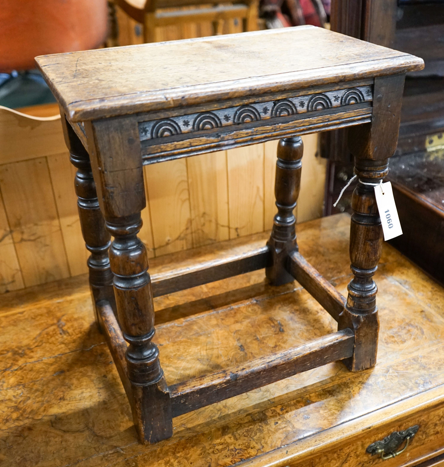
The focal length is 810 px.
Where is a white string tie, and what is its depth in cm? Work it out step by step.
Location: (360, 181)
Edges: (339, 193), (382, 180)
Apparent span = √((382 - 339)² + (193 - 180)²) = 45 px
True span ≈ 5.6 cm
Distance from the camera = focal length · true span / apparent span = 810 · 5.6 / 45 = 100.8 cm
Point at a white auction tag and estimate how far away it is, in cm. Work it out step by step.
Location: (387, 211)
Edges: (382, 183), (393, 237)
Apparent span = √((393 - 382)² + (237 - 183)²) = 55 px
True span ≈ 7.0 cm
Distance from the camera = focal length · true span / apparent span = 810 · 7.0 / 55 = 103.1 cm
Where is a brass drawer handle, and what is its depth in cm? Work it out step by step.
Location: (392, 443)
Edges: (371, 455), (419, 429)
Apparent span = √((419 - 371)² + (455 - 429)²) = 55 px
True span ≈ 7.4 cm
Distance from the camera = focal length · true span / apparent span = 810 · 7.4 / 55 = 109.0 cm
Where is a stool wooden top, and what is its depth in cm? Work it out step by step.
Location: (212, 70)
Edges: (50, 84), (419, 59)
Apparent span = √((419 - 50)² + (84 - 59)²) = 370 px
True span ≈ 43.5 cm
Distance from the camera = focal length · true span / apparent span = 810 · 43.5 / 370 = 95.2 cm
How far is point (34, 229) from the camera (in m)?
1.34
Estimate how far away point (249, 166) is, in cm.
145.0
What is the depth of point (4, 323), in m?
1.29
